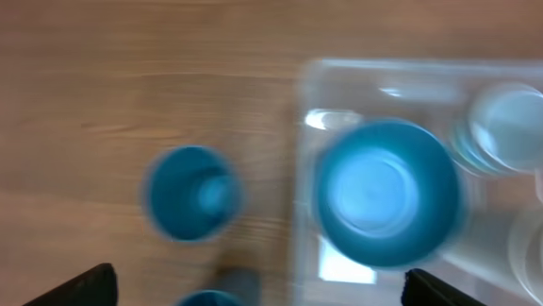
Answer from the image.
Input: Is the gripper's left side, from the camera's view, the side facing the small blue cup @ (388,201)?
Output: no
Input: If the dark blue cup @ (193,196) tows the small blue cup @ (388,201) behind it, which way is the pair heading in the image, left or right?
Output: left
